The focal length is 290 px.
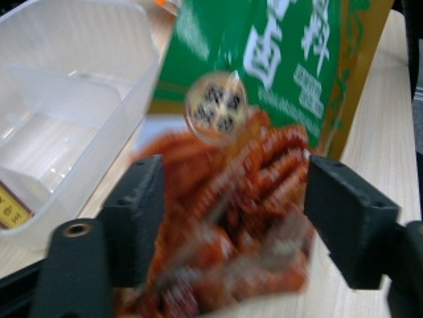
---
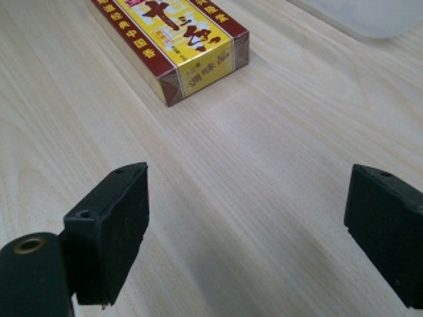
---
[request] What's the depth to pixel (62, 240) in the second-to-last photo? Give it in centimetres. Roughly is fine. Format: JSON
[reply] {"answer_cm": 6}
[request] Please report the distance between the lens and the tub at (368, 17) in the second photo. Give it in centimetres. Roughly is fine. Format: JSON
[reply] {"answer_cm": 19}
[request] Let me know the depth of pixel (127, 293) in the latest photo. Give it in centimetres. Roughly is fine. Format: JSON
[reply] {"answer_cm": 12}
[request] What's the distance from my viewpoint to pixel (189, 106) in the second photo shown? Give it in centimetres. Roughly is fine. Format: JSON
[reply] {"answer_cm": 16}
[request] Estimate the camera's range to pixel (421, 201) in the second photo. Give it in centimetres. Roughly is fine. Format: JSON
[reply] {"answer_cm": 7}
